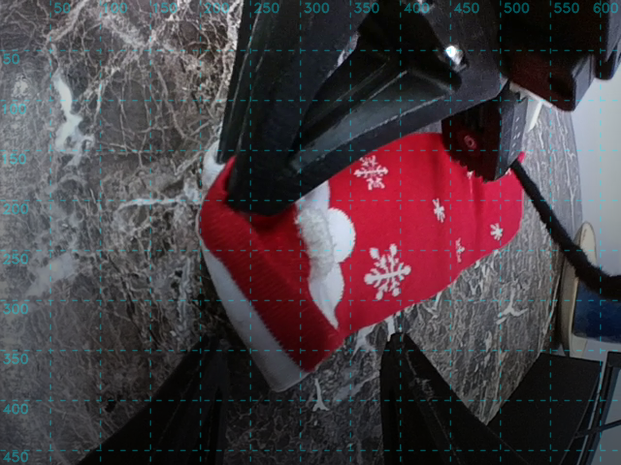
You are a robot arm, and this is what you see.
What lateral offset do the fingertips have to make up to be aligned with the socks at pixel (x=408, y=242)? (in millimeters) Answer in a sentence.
The side offset from the fingertips to the socks at pixel (x=408, y=242) works out to 46 mm right.
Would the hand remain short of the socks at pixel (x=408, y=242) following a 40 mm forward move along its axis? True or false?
True
